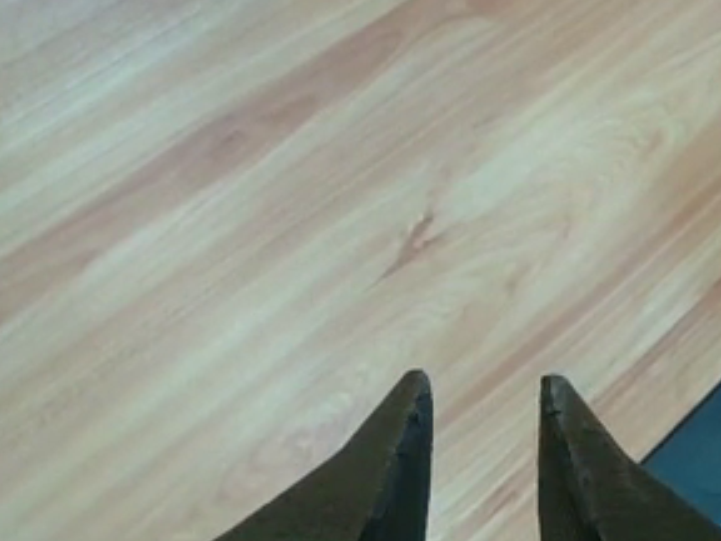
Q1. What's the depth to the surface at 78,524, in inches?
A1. 10.1 in.

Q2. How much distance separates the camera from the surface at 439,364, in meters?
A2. 0.319 m.

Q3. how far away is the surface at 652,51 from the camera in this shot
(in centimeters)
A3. 31.7 cm.

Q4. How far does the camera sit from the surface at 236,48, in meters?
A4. 0.224 m.

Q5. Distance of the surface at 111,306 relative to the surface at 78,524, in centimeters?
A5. 6.1 cm.

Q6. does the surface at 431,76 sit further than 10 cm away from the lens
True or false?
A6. True.

